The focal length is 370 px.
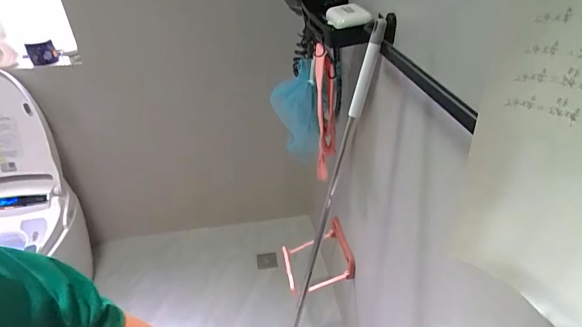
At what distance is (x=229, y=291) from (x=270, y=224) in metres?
0.39

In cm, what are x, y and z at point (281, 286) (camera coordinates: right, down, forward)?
(-3.9, 53.3, 161.3)

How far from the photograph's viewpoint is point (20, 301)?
26.5cm

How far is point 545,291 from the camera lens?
0.27 metres

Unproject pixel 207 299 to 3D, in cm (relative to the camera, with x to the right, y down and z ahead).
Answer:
(-37.4, 61.4, 167.4)

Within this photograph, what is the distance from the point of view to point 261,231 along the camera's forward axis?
1.88 m

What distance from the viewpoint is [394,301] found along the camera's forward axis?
114.4cm

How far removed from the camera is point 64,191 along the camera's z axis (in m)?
1.51

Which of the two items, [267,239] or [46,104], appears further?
[267,239]

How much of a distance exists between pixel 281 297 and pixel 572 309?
144.4 centimetres

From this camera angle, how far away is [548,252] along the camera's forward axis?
10.26 inches

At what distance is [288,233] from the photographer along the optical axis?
6.040ft

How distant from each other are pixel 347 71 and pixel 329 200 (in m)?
0.38

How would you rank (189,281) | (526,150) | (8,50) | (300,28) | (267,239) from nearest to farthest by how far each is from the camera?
1. (526,150)
2. (300,28)
3. (8,50)
4. (189,281)
5. (267,239)

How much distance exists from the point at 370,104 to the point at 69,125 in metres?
1.23

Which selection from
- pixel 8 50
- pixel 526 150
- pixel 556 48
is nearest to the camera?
pixel 556 48

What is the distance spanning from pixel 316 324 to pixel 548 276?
1.45 metres

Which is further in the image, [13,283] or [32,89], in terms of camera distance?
[32,89]

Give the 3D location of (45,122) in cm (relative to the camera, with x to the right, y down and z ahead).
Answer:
(-95.1, -16.0, 143.8)

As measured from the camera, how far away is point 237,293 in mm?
1659

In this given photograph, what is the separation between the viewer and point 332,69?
83.2cm

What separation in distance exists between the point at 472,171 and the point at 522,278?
0.10 metres

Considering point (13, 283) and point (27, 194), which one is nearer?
point (13, 283)
